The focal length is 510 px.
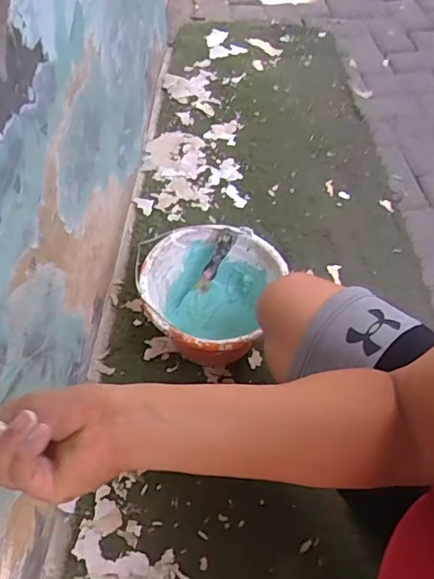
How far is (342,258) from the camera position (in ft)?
3.673

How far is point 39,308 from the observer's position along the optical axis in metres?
0.645

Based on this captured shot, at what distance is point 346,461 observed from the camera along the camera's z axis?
41.5cm

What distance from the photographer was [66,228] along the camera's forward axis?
72.7cm

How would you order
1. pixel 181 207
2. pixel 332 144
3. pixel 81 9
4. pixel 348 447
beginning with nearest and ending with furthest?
pixel 348 447, pixel 81 9, pixel 181 207, pixel 332 144

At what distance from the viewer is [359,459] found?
0.416 m

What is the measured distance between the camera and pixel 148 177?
1208 mm

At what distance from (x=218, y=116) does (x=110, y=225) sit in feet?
1.825

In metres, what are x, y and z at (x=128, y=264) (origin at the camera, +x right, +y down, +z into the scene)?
(-0.186, -0.052, 1.078)

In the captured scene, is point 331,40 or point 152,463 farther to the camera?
point 331,40

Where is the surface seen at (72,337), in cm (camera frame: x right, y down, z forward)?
(-22.7, 7.6, 81.0)

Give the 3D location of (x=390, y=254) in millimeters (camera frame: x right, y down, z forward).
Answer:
(386, -79, 1148)

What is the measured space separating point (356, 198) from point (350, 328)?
2.241 ft

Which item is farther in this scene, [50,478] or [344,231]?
[344,231]

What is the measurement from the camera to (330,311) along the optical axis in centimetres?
64.6

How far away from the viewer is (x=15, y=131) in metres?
0.542

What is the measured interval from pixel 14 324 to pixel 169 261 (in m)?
0.383

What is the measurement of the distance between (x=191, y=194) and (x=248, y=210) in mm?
134

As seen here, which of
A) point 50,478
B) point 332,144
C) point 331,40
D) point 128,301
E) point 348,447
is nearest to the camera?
point 50,478

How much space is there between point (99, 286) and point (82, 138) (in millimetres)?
287

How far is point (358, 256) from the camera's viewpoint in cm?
113.3

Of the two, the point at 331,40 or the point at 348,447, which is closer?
the point at 348,447

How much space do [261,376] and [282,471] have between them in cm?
54.3
